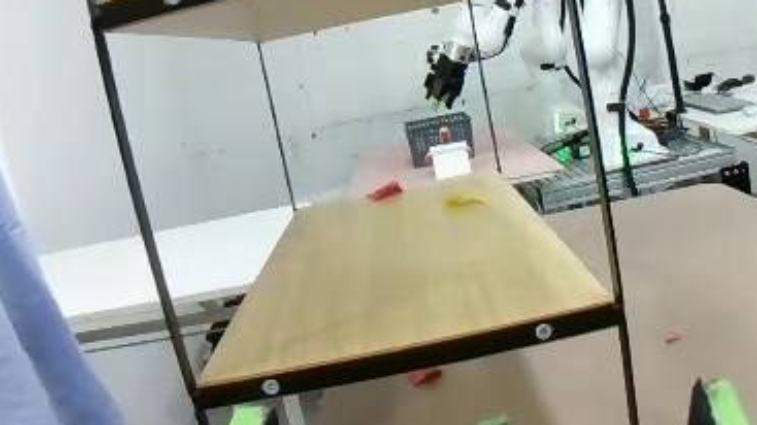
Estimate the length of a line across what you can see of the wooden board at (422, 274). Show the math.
True size ≈ 19.3 cm
Opposite edges: (237, 312), (567, 246)
Apparent size = sqrt((567 - 237)^2 + (312 - 246)^2) = 337 px
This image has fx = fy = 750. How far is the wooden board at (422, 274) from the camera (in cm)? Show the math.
Distance = focal length * true size / apparent size = 750 * 19.3 / 337 = 43.0 cm
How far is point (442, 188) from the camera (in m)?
0.666
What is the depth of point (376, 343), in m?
0.337
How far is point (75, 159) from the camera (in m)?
2.216
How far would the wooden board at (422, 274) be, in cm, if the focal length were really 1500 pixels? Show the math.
Distance = focal length * true size / apparent size = 1500 * 19.3 / 337 = 85.9 cm
